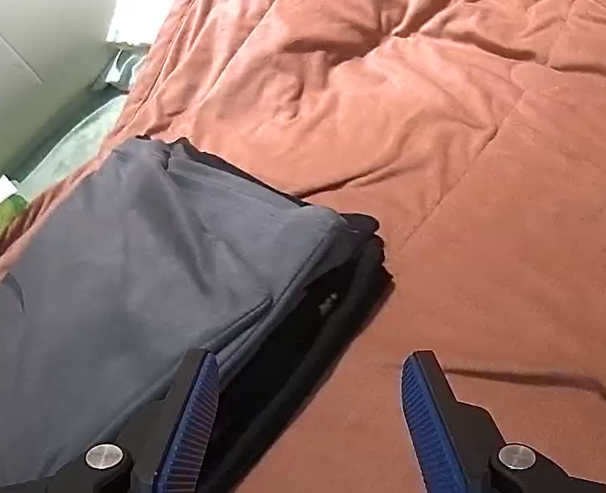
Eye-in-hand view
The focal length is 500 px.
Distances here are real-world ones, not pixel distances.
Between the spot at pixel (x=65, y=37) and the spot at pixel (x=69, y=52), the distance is 0.027m.
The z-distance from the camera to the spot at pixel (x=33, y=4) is 0.678m.
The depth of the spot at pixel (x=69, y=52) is 0.742m.
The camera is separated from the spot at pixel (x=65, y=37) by 0.730m.
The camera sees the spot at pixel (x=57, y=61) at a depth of 0.733m.
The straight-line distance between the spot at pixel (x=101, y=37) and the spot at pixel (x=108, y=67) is 0.054m.
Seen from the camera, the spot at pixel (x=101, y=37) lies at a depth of 0.767m.
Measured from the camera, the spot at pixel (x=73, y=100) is 0.778m away.
